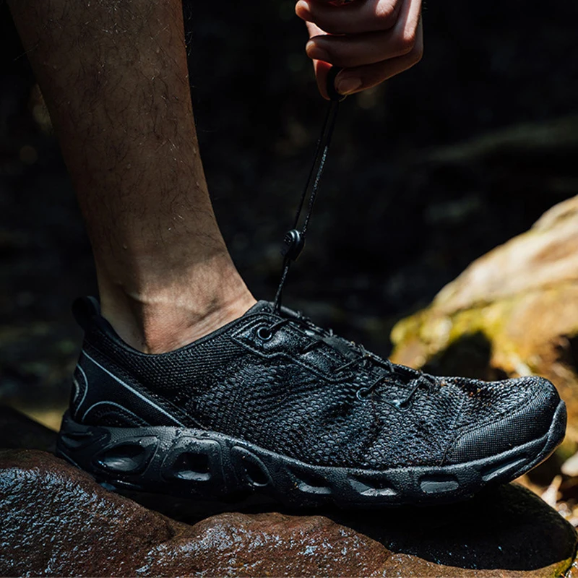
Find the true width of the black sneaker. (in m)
0.111 m.
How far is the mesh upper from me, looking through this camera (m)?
0.624 m.
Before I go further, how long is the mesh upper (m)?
0.259 m.
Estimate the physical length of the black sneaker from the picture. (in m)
0.288 m.
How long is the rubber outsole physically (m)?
0.284 m.
